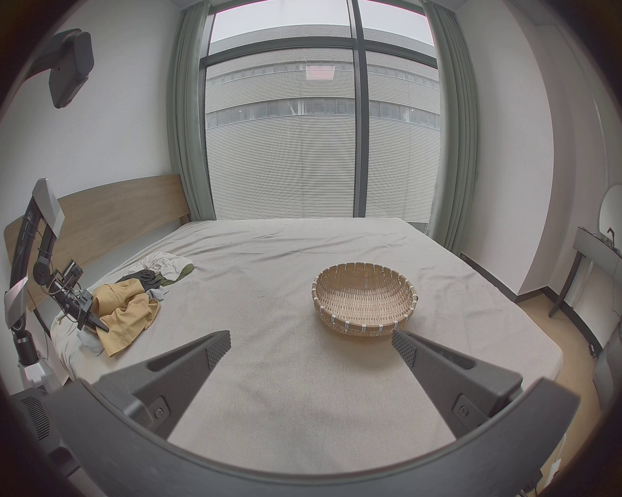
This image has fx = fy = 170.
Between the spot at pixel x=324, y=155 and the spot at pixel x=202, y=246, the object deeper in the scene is the spot at pixel x=324, y=155.
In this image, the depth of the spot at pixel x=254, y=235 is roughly 101.0 cm.
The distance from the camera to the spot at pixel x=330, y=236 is 96.0 cm.
